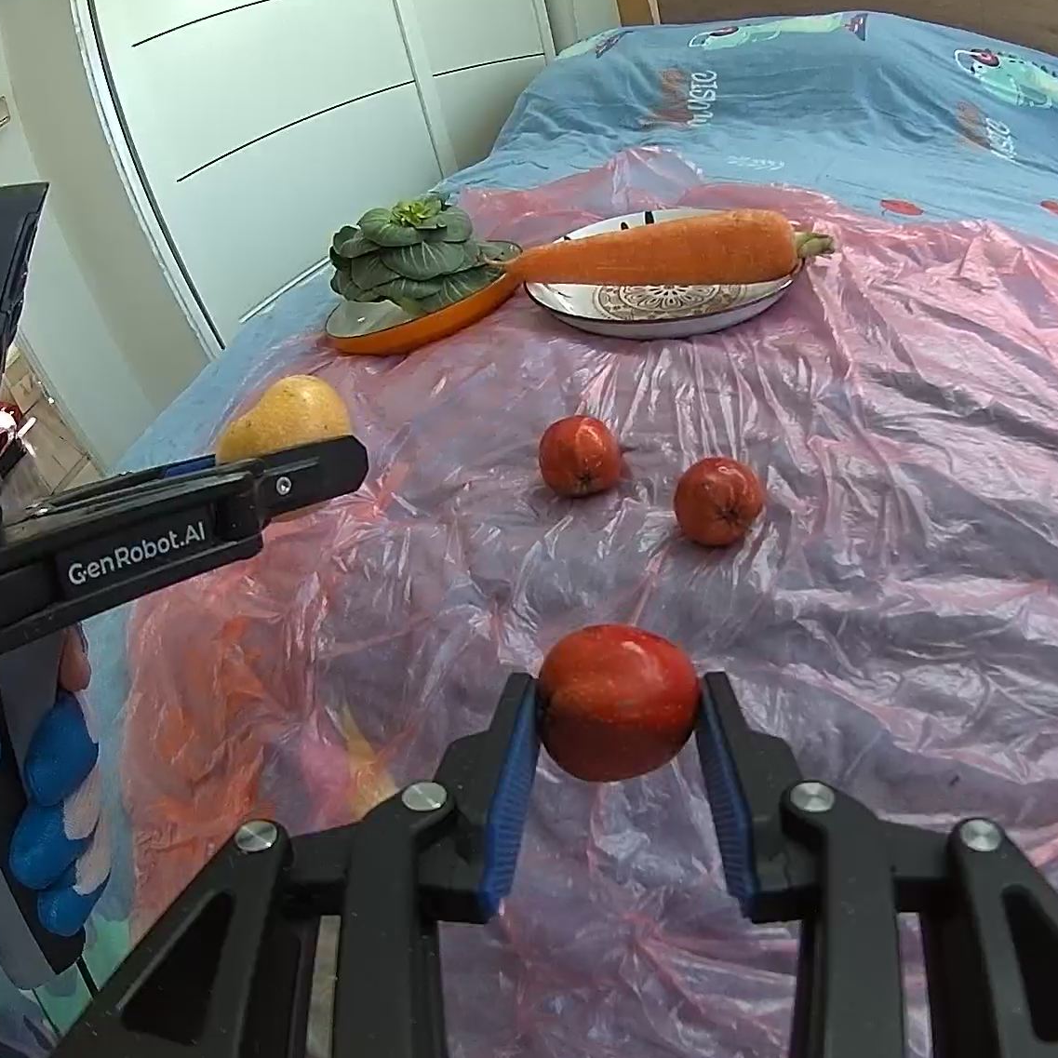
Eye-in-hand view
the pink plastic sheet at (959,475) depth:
19.5 cm.
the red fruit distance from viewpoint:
10.4 cm.
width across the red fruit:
3.1 cm.
